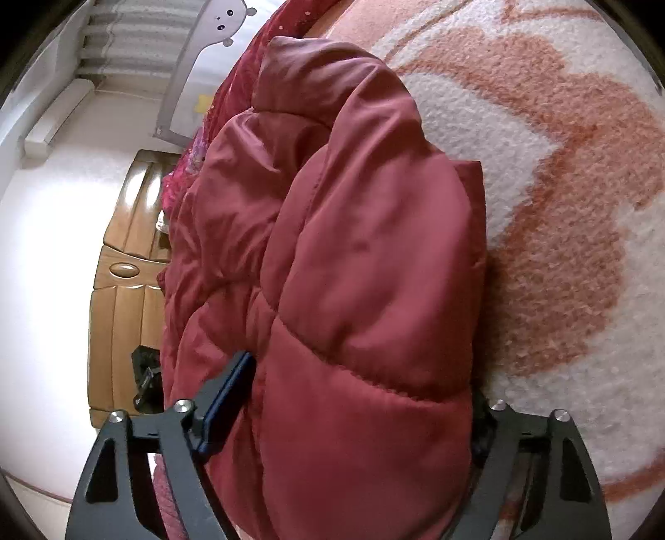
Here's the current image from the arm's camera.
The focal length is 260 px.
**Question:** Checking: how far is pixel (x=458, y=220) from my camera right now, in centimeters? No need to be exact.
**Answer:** 6

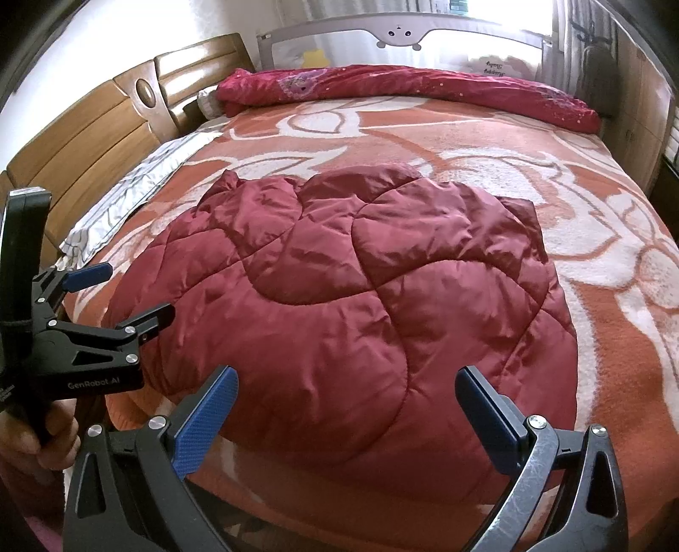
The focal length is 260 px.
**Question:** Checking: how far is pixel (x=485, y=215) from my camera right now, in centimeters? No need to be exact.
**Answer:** 21

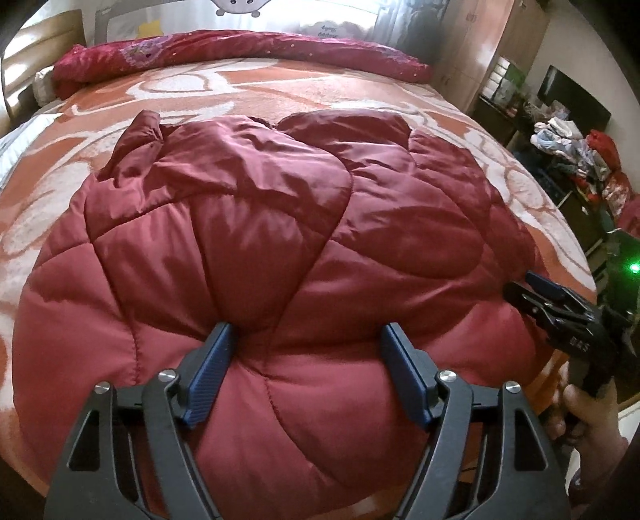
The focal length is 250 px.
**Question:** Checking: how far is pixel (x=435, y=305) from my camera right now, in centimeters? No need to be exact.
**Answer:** 12

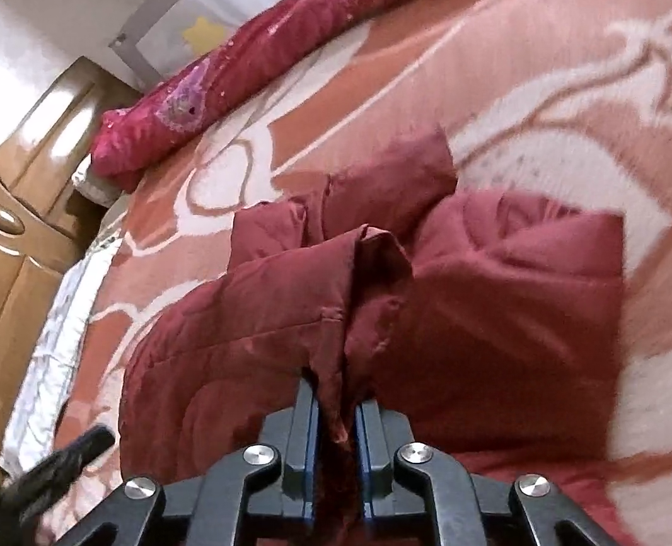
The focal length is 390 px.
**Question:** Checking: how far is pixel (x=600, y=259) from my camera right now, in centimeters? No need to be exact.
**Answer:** 17

